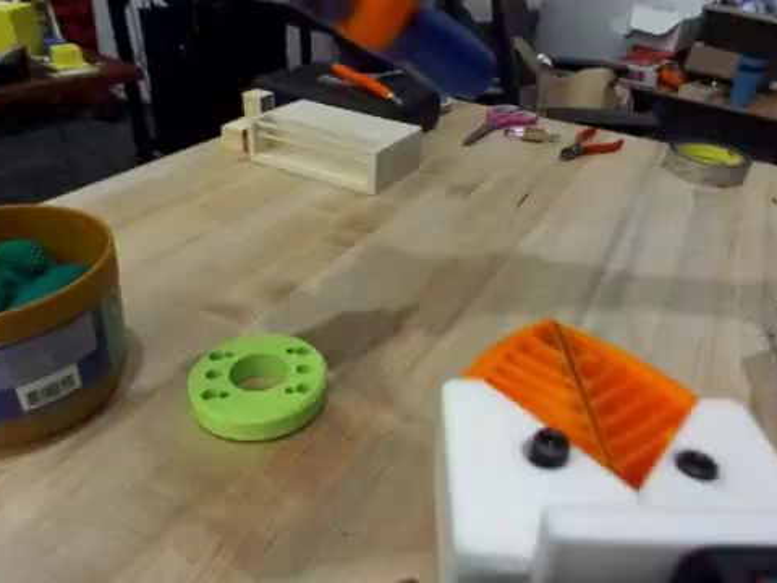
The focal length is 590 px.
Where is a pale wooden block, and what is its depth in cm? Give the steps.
Pixel: (326, 144)
Edge pixels: (253, 128), (417, 166)
Apparent size = sqrt((417 - 253)^2 + (166 - 128)^2) = 168 px
Physical size ≈ 21.0 cm
Depth = focal length * physical size / apparent size = 590 * 21.0 / 168 = 73.8 cm
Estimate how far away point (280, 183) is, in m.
0.685
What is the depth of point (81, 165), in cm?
278.1
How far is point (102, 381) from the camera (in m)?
0.362
